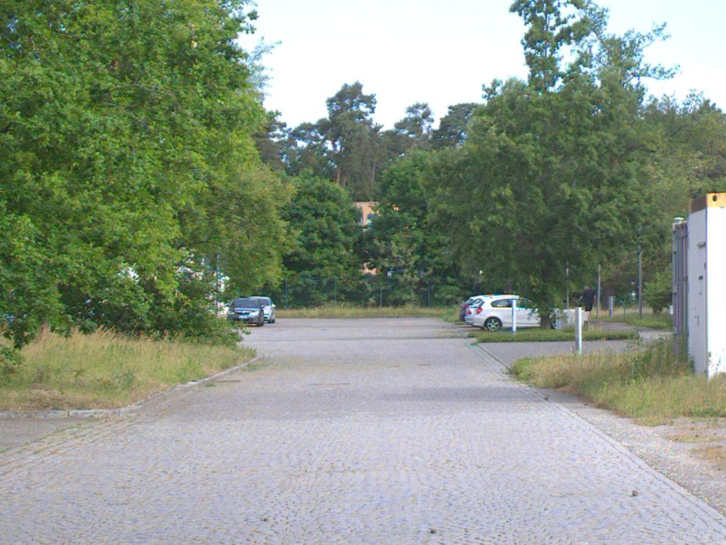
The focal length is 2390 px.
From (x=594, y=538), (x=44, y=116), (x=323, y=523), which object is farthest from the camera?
(x=44, y=116)

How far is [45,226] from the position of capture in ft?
100

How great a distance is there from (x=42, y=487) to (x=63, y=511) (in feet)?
7.79

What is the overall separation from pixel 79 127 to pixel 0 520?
1505 cm

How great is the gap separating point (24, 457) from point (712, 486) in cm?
727

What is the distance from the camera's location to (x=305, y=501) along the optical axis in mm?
17348

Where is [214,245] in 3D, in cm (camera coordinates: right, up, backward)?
(-383, 71, -6205)

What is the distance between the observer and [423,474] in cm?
1977

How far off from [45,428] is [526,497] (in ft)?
35.5

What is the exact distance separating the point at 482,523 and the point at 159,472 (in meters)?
5.55

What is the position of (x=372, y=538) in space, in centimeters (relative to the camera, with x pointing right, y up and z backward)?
(6, -162, -1466)

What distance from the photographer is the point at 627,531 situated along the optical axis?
15.0 meters

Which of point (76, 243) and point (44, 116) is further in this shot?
point (76, 243)

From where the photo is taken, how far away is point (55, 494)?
60.6 feet

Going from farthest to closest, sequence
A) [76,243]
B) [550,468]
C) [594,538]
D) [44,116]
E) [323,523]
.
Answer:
[76,243]
[44,116]
[550,468]
[323,523]
[594,538]

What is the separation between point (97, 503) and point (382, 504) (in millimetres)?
2168

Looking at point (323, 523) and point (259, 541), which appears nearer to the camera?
point (259, 541)

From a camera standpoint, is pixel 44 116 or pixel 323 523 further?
pixel 44 116

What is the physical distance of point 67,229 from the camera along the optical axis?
32585 mm

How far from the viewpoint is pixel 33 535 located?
15.3 meters

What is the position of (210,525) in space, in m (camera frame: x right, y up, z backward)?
(-0.99, -1.64, -15.67)

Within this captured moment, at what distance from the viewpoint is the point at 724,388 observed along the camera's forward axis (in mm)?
29978

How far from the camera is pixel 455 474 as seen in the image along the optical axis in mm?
19730
